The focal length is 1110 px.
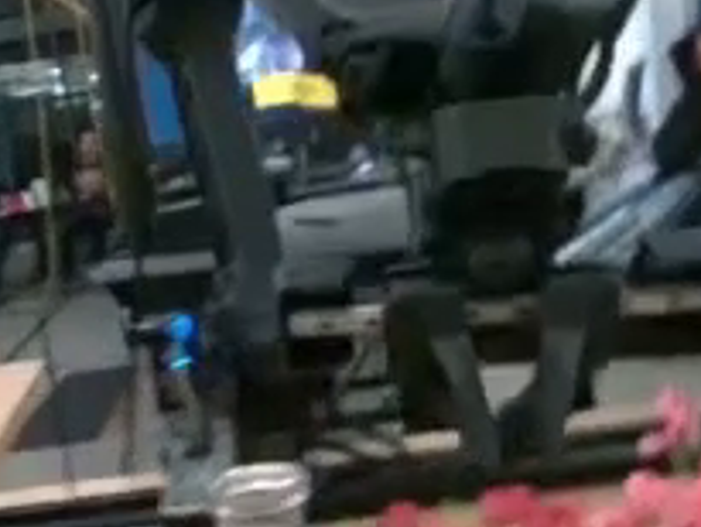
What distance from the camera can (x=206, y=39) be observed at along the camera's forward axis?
756 mm

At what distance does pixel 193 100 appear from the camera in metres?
0.760

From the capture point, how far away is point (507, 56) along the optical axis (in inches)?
19.52

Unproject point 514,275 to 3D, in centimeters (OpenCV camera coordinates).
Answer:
(6.4, 0.6, 47.7)

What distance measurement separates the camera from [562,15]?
49.0 cm

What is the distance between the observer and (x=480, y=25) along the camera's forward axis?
500 millimetres

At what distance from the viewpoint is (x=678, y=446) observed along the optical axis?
0.778m

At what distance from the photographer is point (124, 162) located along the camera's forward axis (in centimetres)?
120.1

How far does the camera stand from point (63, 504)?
0.781m

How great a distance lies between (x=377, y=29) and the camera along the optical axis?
0.546m
